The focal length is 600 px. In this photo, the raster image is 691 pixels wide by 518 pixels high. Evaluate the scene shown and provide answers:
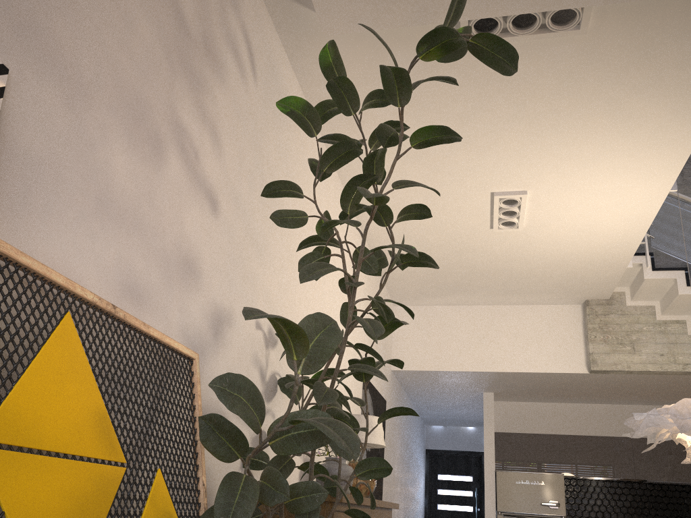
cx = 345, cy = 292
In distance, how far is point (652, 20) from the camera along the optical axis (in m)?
3.05

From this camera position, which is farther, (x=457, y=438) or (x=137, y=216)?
(x=457, y=438)

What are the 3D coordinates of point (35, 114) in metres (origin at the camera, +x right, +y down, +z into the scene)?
(-0.78, -0.44, 1.50)

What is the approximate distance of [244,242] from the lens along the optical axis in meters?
2.81

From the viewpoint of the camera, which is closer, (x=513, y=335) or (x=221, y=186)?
(x=221, y=186)

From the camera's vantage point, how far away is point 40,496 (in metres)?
1.25

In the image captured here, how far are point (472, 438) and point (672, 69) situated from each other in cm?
882

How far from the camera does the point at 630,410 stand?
8.24 meters

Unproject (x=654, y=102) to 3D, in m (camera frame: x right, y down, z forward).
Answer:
(1.88, -1.15, 3.63)

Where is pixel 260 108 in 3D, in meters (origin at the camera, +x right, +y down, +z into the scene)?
(-0.43, -0.93, 3.03)

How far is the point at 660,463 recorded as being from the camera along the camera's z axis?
25.0ft

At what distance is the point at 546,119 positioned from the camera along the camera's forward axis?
3.85 metres

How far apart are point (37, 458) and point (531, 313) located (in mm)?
6508

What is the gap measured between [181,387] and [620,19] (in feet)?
9.18

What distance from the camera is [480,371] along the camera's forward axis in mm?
7002

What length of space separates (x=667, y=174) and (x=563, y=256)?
5.11 ft

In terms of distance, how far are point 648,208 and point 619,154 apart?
902 millimetres

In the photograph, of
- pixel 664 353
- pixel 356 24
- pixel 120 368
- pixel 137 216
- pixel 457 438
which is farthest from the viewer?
pixel 457 438

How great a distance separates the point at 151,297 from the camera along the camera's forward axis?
79.1 inches

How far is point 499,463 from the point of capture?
803 centimetres

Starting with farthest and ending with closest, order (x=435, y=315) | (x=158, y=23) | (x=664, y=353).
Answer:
(x=435, y=315), (x=664, y=353), (x=158, y=23)

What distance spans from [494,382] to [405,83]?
606cm

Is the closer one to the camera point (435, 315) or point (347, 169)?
point (347, 169)
